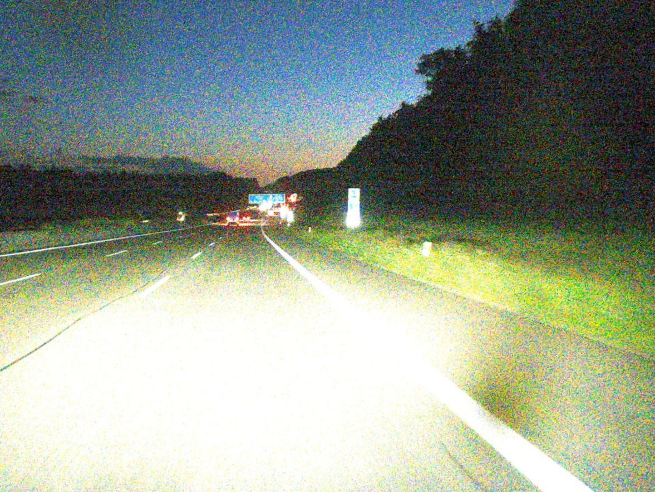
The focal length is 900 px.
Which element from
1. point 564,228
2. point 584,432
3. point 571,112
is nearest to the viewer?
point 584,432

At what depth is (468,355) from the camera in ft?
35.7

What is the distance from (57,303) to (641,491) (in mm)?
12675

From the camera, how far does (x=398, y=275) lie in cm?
2709

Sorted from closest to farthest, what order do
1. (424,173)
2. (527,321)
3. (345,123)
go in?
(527,321), (345,123), (424,173)

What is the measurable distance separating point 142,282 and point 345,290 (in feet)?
18.1

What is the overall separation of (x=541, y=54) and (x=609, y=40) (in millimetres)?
13146

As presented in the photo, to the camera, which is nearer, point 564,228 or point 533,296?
point 533,296

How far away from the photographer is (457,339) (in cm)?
1237

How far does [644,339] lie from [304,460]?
7.01 metres

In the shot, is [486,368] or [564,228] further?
[564,228]

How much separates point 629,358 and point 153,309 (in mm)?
8206

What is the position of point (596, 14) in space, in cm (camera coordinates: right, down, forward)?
(1069, -879, 3642)

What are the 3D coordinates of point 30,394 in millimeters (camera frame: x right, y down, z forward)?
(-2641, 1254, 7869)

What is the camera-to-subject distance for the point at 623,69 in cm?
3603

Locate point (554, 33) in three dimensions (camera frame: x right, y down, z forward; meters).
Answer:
(10.65, -9.54, 42.90)

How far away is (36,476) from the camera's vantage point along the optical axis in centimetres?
539

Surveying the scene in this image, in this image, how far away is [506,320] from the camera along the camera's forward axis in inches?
588

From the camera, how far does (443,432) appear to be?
6844 millimetres

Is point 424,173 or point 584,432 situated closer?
point 584,432

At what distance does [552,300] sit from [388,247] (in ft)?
62.1

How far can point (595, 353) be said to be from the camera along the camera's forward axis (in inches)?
444

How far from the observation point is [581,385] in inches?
355
